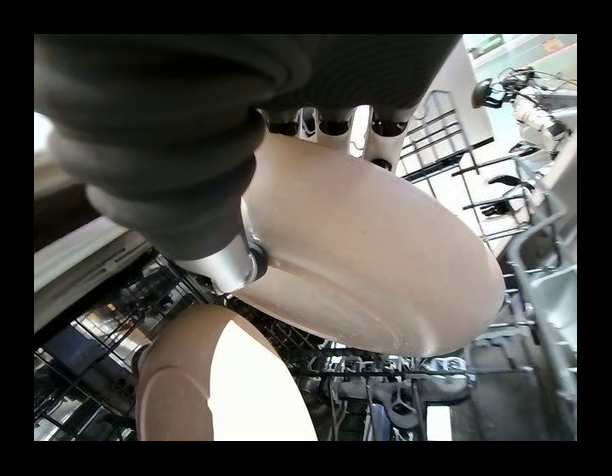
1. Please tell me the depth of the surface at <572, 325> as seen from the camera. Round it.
20 cm.
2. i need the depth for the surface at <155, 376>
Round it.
21 cm.
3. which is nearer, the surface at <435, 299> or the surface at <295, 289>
The surface at <435, 299>.
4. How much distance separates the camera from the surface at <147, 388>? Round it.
22 cm.
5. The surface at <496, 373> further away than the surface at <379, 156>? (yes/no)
Yes.
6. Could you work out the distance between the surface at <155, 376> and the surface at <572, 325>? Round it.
32 cm.
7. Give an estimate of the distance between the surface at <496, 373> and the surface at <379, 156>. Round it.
20 cm.
